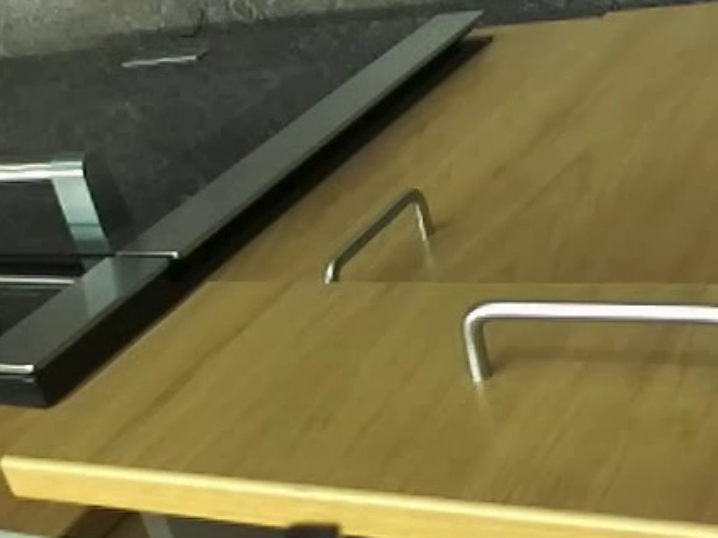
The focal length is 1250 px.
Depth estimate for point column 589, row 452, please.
Approximately 41.1cm

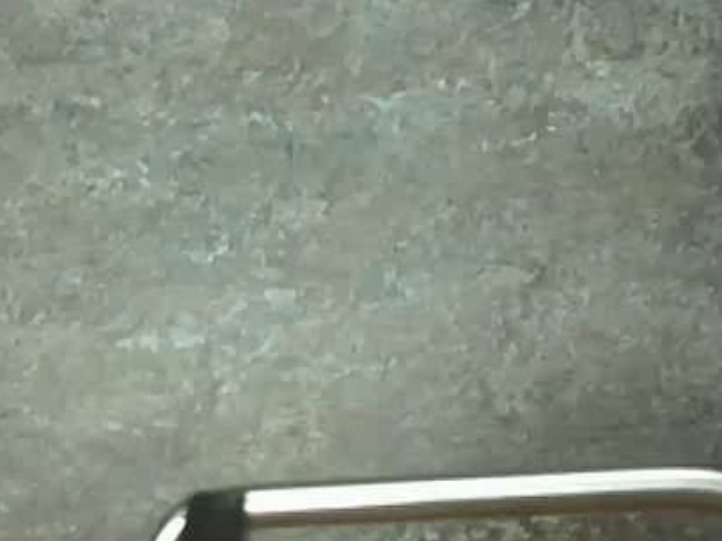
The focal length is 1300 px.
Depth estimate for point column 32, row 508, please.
Approximately 99.8cm

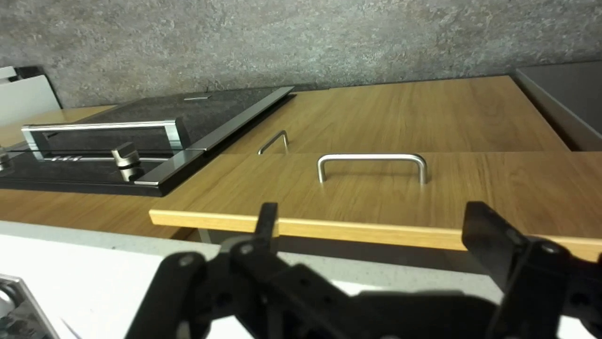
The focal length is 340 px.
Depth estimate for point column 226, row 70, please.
Approximately 117.4cm

